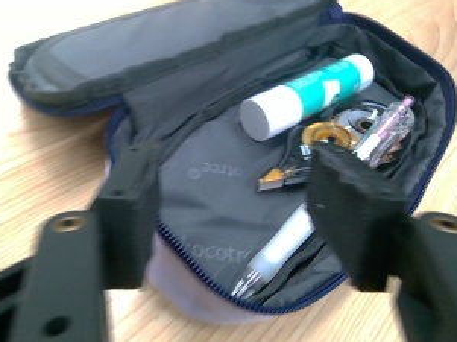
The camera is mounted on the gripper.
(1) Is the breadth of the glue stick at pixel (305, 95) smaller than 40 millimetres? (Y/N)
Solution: Y
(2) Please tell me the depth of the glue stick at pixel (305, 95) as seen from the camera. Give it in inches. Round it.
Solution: 8 inches
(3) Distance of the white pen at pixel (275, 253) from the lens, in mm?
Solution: 140 millimetres
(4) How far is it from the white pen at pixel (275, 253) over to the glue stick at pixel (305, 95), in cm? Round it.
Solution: 10 centimetres
